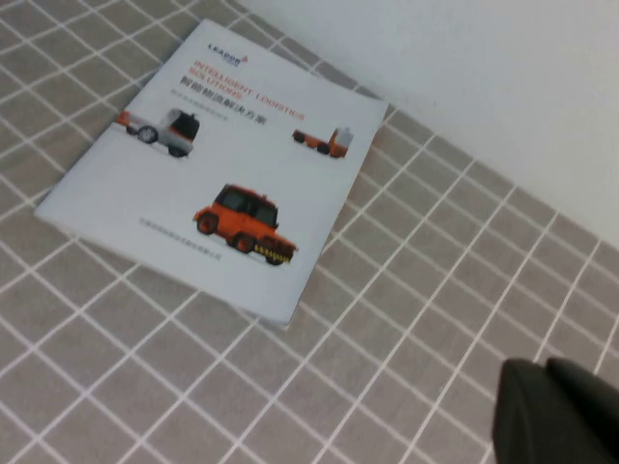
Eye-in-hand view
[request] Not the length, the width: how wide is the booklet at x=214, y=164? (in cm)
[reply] 21.1 cm
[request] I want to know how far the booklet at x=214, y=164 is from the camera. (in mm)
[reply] 516 mm
